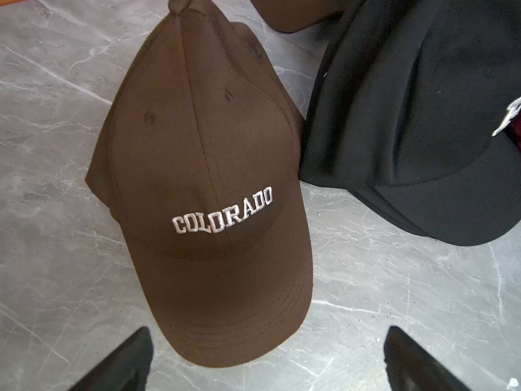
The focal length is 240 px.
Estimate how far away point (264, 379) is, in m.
0.211
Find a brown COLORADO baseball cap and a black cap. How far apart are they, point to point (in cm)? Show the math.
Brown COLORADO baseball cap: pixel (191, 175), depth ≈ 14.4 cm
Black cap: pixel (416, 142), depth ≈ 19.3 cm
Difference in the image plane ≈ 16.9 cm
Depth difference = 19.3 - 14.4 = 4.9 cm
Total distance = √(difference in the image plane² + depth difference²) = √(16.9² + 4.9²) = 17.6 cm
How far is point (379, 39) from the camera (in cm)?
17.6
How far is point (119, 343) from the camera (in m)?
0.212
